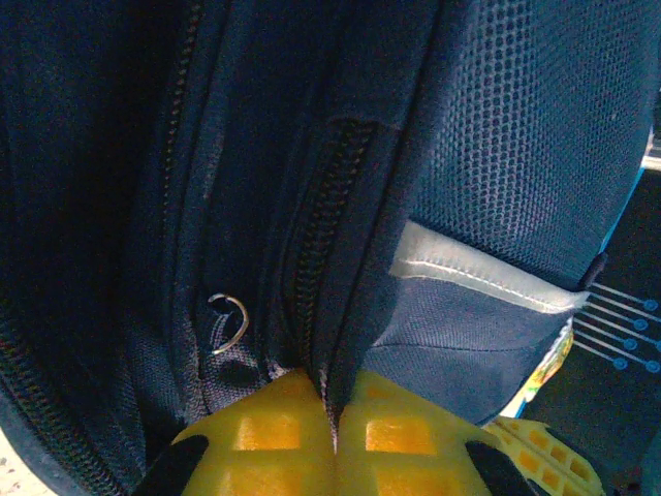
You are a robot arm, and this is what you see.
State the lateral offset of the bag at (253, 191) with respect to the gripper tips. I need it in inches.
Left by 0.7 inches.
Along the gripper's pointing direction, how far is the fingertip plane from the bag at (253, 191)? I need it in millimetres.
15 millimetres.
